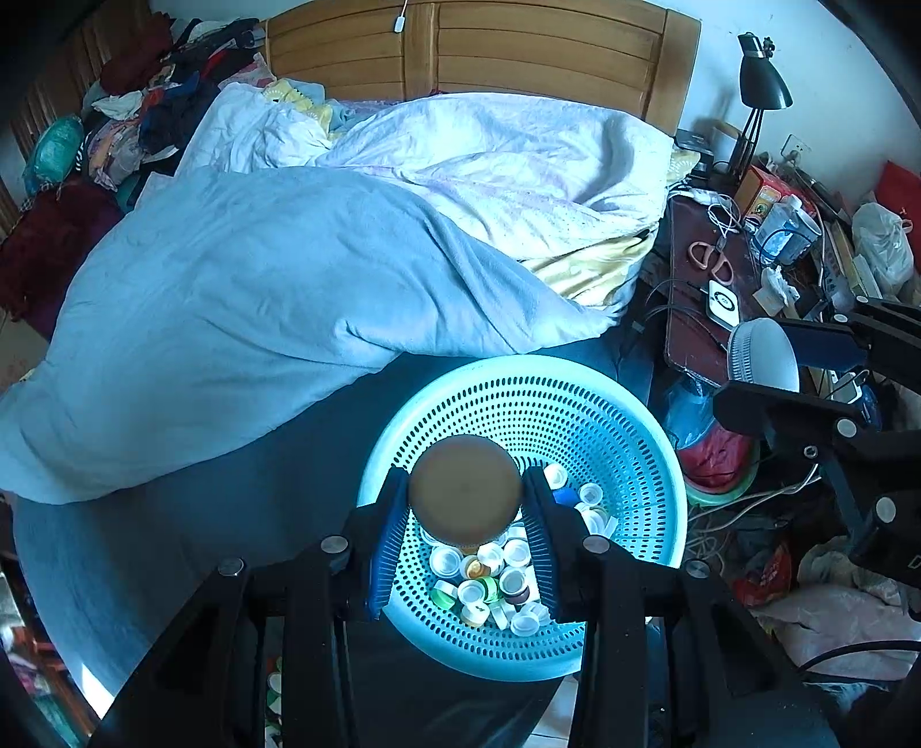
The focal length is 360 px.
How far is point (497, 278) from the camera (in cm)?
46.4
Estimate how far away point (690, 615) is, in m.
0.049
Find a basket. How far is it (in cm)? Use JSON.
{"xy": [548, 408], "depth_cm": 44.3}
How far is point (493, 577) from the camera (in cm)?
36.6
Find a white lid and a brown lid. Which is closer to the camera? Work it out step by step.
White lid: at (522, 624), depth ~ 33.3 cm
Brown lid: at (465, 481), depth ~ 10.6 cm
Depths: 10.6 < 33.3
Answer: brown lid
